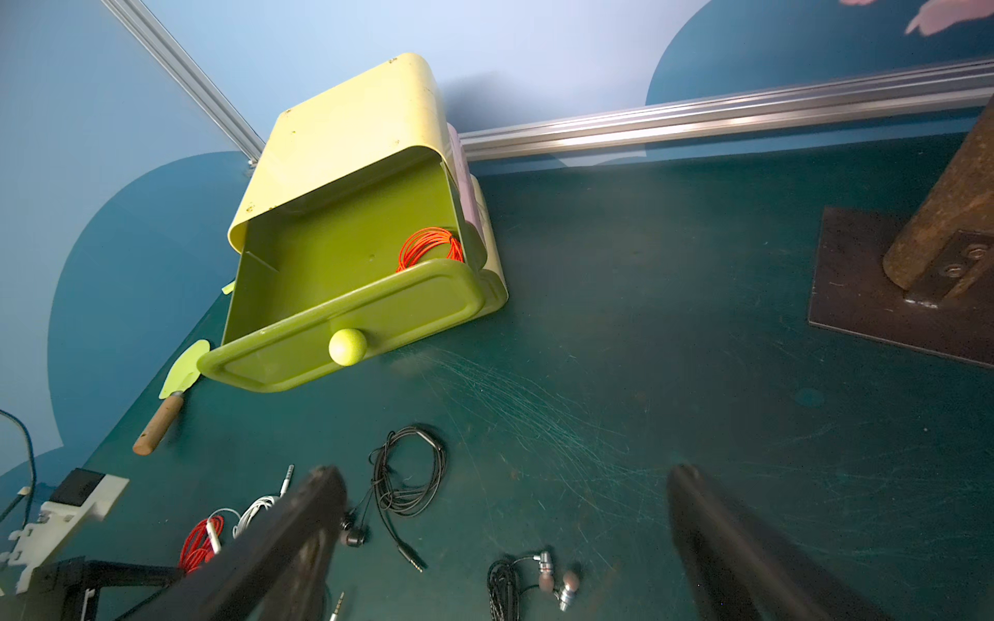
how much distance between gripper fingers and the round knob at <347, 345>
Report lengths in cm. Roughly is fine. Digits only.
=> 17
